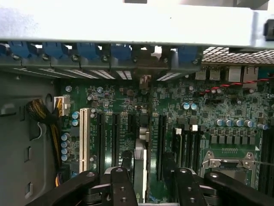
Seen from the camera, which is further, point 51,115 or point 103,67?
point 51,115

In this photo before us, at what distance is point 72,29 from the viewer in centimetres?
7.2

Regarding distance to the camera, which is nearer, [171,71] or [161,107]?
[171,71]

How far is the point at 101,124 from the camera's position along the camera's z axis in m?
0.22

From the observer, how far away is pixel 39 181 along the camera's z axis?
0.629 feet

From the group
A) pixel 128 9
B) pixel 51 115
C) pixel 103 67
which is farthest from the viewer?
pixel 51 115

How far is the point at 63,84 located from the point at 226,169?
0.25 metres

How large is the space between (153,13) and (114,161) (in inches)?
7.73

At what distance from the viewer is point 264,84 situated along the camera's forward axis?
0.22 m

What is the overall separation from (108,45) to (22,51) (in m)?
0.05

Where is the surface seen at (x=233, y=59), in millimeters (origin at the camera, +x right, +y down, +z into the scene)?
(99, -47, 171)

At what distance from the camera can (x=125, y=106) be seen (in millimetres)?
224

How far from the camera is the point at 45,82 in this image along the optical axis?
0.20m

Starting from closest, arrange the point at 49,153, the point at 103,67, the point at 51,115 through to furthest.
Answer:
the point at 103,67 → the point at 51,115 → the point at 49,153

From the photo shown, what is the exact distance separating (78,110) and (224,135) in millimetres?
200

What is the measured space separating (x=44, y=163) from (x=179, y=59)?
19.2 cm

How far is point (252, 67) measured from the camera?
0.19 m

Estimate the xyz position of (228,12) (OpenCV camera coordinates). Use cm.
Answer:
(4.0, -4.0, 7.2)

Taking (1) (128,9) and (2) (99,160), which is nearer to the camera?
(1) (128,9)

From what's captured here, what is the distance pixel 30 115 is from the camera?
171 millimetres

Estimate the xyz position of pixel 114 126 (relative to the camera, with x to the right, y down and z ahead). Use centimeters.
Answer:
(-2.9, 2.7, 22.0)

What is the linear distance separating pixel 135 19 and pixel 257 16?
0.175ft

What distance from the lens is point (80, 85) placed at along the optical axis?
0.728 ft
